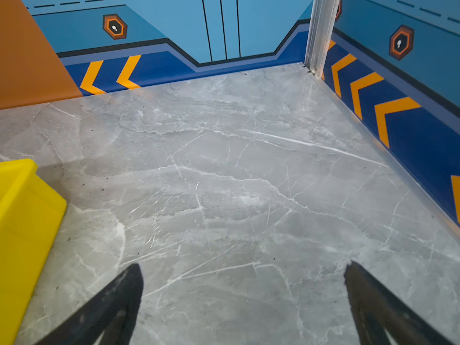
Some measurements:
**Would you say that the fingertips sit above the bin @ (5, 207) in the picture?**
No.

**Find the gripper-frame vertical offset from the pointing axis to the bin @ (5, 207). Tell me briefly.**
Go 1.7 in down.

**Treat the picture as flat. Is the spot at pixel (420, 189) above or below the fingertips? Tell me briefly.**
The spot at pixel (420, 189) appears above the fingertips in the picture.

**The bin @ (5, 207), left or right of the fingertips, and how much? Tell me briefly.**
Just about 9.5 in left.

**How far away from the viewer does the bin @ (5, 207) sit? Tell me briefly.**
Estimated at 8.0 in.

